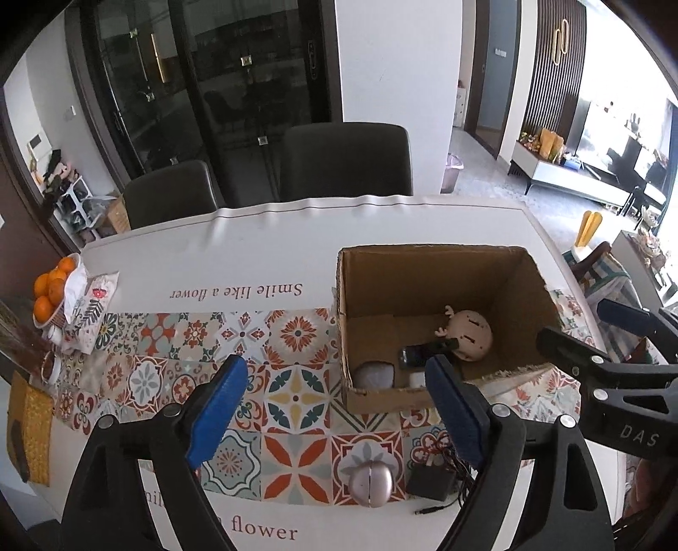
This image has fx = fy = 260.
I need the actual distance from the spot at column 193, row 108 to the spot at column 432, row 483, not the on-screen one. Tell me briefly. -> About 171.2 centimeters, straight-line.
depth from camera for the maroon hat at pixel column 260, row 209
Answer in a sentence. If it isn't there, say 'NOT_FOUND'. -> NOT_FOUND
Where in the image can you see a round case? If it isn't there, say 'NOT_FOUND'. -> column 370, row 481
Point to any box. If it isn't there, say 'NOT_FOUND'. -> column 423, row 254
